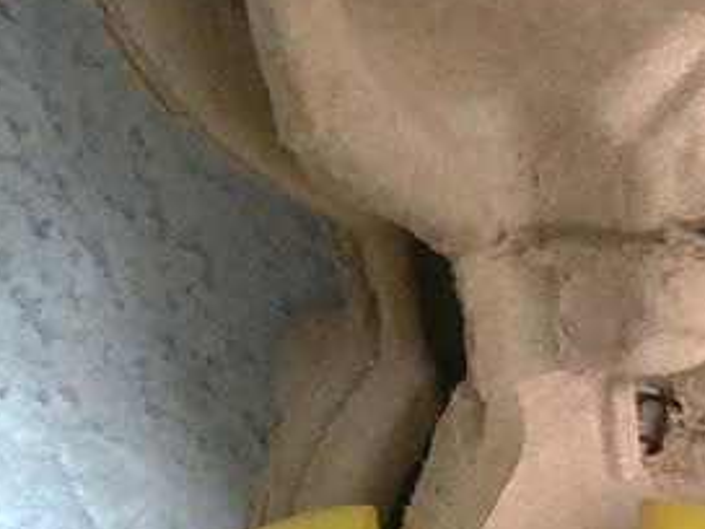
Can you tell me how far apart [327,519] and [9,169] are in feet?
0.200

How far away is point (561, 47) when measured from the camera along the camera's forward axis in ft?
0.314

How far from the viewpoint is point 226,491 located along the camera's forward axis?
15.3 cm

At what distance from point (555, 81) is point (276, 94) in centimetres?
2.8

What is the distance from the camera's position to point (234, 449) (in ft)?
0.496

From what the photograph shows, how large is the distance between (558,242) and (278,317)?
2.38 inches

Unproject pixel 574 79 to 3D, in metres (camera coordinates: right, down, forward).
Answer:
(0.021, -0.017, 0.093)

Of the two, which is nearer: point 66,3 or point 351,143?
point 351,143

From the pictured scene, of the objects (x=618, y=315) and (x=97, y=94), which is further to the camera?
(x=97, y=94)

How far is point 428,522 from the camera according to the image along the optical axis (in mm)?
94

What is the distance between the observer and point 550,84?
0.093 metres

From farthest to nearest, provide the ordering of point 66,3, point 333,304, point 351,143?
point 333,304 > point 66,3 > point 351,143

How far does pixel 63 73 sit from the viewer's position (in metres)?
0.123

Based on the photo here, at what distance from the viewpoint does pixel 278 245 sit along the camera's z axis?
14.5 centimetres

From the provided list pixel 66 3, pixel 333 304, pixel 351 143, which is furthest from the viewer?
pixel 333 304

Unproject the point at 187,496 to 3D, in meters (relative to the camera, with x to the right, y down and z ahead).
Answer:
(-0.022, 0.032, 0.149)

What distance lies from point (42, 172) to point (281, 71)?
0.184ft

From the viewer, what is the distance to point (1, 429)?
5.21 inches

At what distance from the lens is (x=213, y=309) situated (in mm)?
143

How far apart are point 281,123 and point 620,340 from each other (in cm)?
4.0

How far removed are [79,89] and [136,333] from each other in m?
0.033

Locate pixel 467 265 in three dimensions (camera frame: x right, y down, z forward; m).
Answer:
(0.011, 0.000, 0.094)
